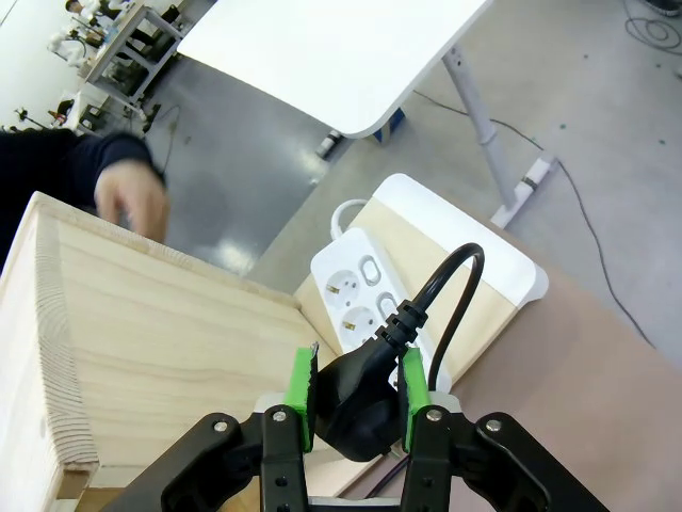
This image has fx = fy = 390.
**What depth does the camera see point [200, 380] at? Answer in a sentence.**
The z-distance from the camera to point [200, 380] is 0.20 m.

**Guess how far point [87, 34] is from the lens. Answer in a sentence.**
From where the picture was taken, point [87, 34] is about 3.47 m away.

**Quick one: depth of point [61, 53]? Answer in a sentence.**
Point [61, 53] appears at a camera distance of 3.34 m.

